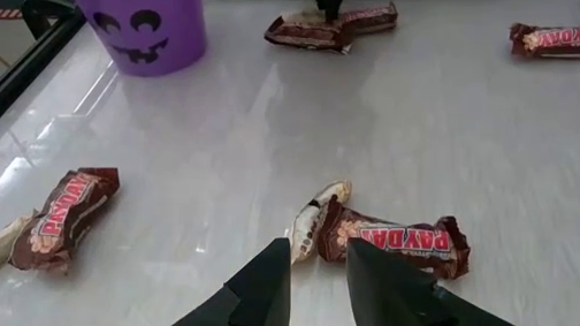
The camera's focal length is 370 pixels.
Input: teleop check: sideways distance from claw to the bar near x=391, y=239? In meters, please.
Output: right: 0.06
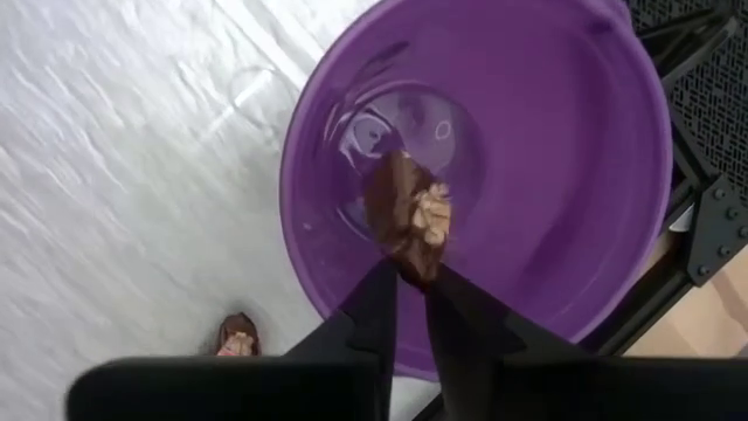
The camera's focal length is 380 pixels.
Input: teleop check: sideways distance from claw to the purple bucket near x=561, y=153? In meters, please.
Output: right: 0.08
